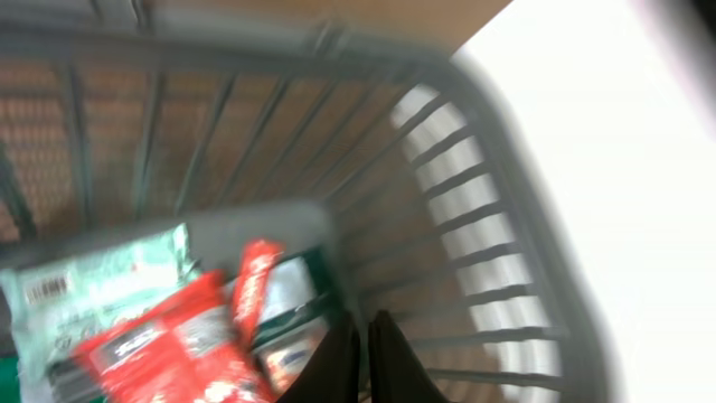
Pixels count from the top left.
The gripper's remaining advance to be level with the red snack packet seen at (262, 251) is 25.0 cm.
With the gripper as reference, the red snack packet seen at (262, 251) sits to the left.
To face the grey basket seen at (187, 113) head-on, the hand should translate 10.7 cm left and 2.3 cm up.
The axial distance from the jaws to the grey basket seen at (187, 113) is 15.5 cm.
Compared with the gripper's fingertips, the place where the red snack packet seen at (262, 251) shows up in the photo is higher.
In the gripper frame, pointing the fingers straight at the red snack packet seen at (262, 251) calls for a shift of 10.4 cm left and 14.3 cm down.
